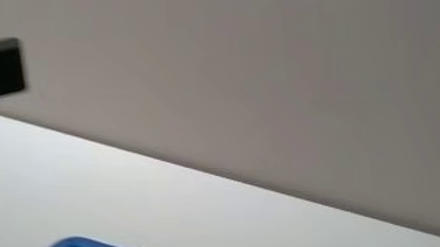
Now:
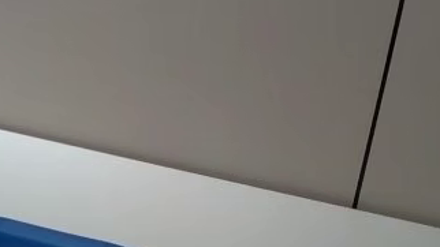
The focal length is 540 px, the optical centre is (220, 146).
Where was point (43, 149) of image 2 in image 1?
[174, 175]
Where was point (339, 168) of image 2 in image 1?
out of view
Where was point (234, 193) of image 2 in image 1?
[371, 230]
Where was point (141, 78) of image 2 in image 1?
[274, 105]
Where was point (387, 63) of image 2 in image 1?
out of view
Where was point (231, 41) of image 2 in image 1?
[372, 67]
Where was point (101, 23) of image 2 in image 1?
[235, 50]
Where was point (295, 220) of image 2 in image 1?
out of view
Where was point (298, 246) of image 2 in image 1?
out of view
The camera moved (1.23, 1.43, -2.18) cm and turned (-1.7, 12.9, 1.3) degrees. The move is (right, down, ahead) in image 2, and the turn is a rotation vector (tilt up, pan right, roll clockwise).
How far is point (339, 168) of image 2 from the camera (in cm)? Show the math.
Match in image 1: out of view, so can't triangulate
Estimated depth ~ 52.7 cm
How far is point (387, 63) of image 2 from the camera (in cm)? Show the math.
Match in image 1: out of view, so can't triangulate
Estimated depth ~ 48.2 cm
